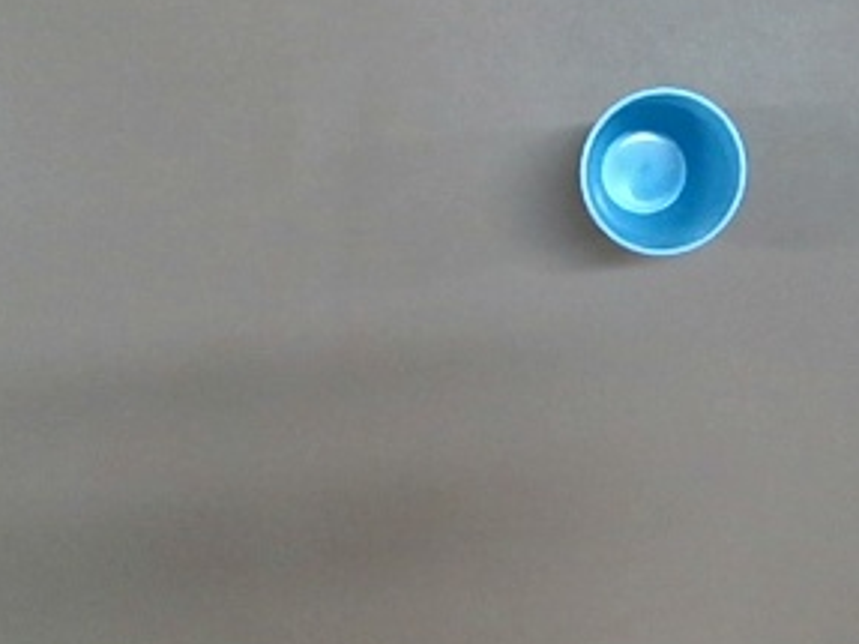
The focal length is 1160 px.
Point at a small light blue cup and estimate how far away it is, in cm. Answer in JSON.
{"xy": [662, 181], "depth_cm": 63.5}
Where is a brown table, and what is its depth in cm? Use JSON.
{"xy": [7, 28], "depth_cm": 65.1}
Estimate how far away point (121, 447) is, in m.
0.682
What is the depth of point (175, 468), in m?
0.683
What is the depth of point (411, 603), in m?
0.689
